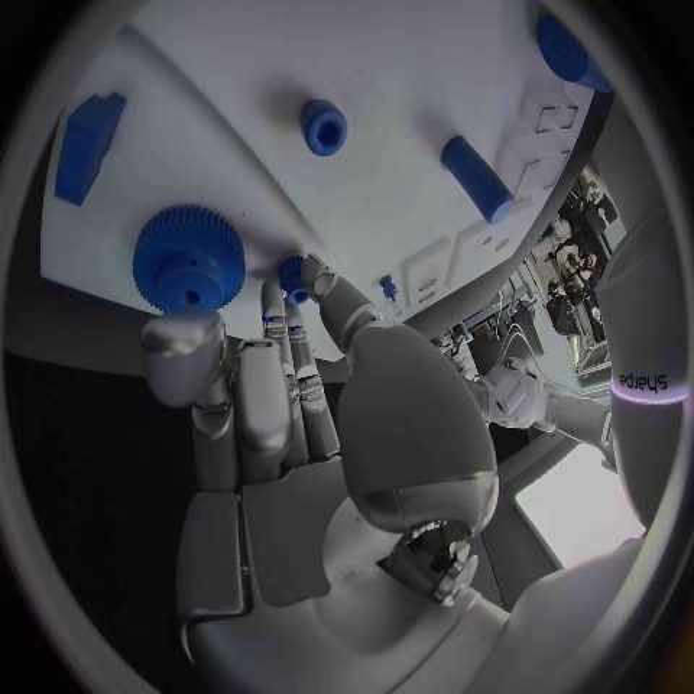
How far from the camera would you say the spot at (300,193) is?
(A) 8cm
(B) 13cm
A

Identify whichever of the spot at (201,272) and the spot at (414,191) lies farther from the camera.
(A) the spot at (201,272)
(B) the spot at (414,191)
B

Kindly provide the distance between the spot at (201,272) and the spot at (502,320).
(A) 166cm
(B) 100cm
A

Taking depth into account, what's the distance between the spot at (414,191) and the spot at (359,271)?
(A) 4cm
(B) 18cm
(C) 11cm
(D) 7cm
D

